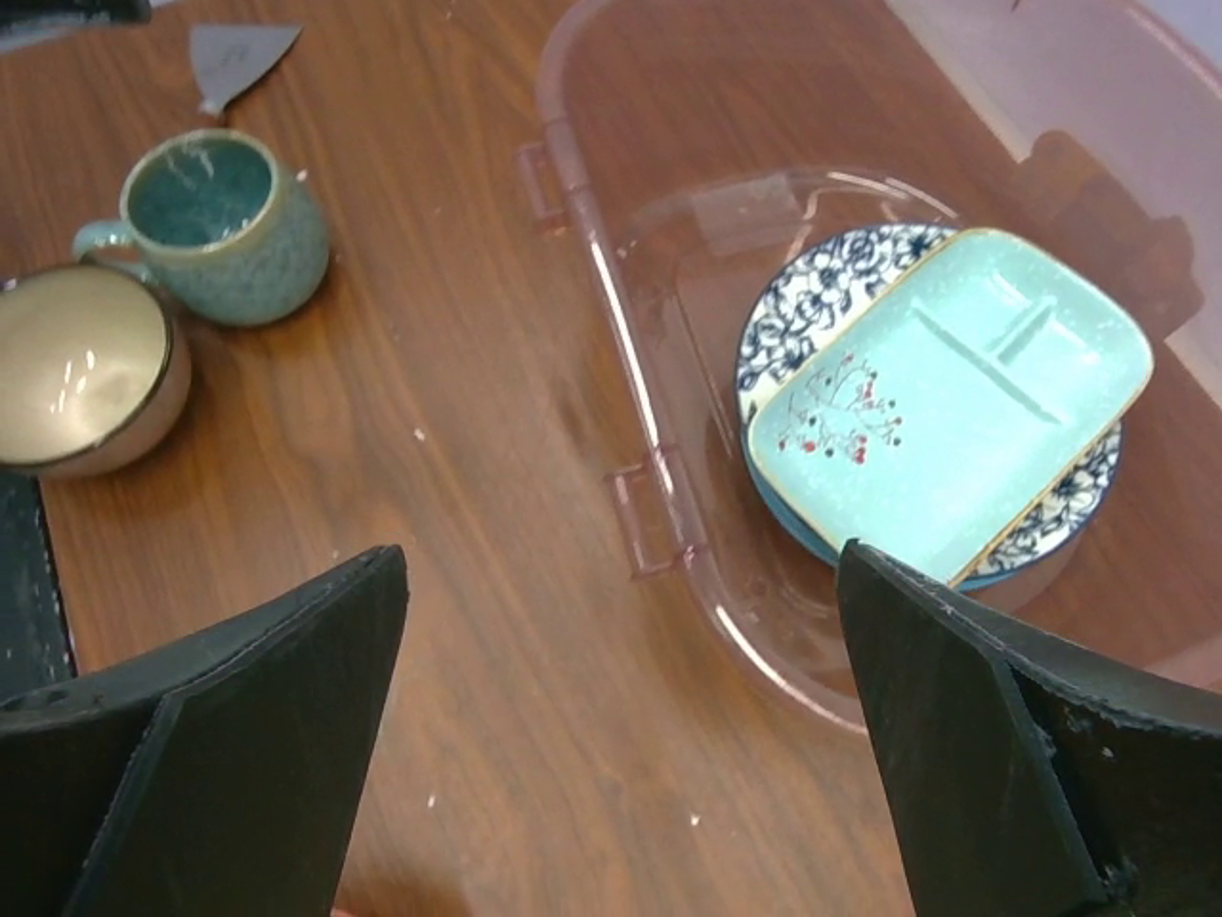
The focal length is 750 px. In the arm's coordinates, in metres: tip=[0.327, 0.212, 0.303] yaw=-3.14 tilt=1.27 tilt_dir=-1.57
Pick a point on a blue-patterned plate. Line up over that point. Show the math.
Blue-patterned plate: pixel (833, 281)
Going straight down, the gripper lands at: (617, 701)
Error right in the image ~ 0.128 m
Error up in the image ~ 0.237 m
Image right, in the arm's axes = (cos(yaw), sin(yaw)) = (cos(-3.14), sin(-3.14)) = (-1.000, -0.002)
Image up, in the arm's axes = (-sin(yaw), cos(yaw)) = (0.002, -1.000)
Move = error right * image right + error up * image up = 0.128 * (-1.000, -0.002) + 0.237 * (0.002, -1.000) = (-0.128, -0.237) m
Goal = tip + move = (0.327, 0.212) + (-0.128, -0.237) = (0.199, -0.025) m
Length of the move = sqrt((-0.128)**2 + (-0.237)**2) = 0.269 m
Lined up before the move (within 0.02 m)? 0.269 >= 0.02, so no
